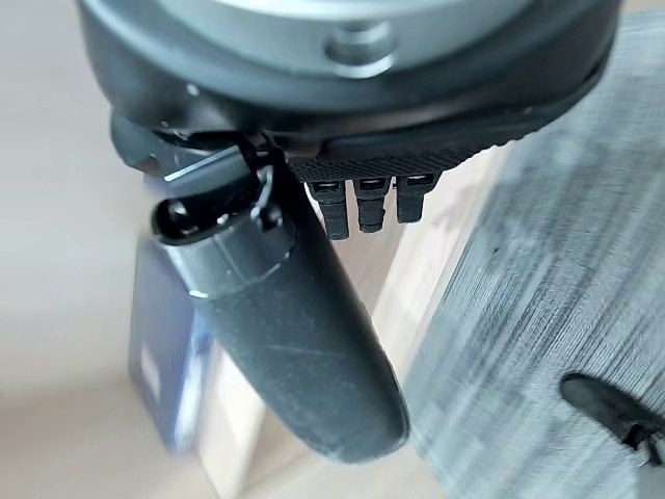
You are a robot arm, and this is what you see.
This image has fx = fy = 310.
Q: Which one is less deep in the scene, the point at (197, 185) or the point at (553, 397)?
A: Should be the point at (197, 185).
Q: Depth estimate for the point at (25, 269), please. Give it in cm.
A: That's 44.7 centimetres.
Q: Distance of the point at (403, 240) from camera < 100 centimetres? Write 1 for yes and 0 for no.
A: 1
Q: what depth is the point at (502, 160) at
Give it in cm.
A: Roughly 58.7 centimetres from the viewpoint.
Q: Of the two, the point at (624, 165) and the point at (256, 294), which is closest to the camera?
A: The point at (256, 294), by the look of it.
Q: Could you work out the distance between the point at (25, 269) and the point at (553, 397)? Give it in cm.
A: Estimated: 87.7 centimetres.
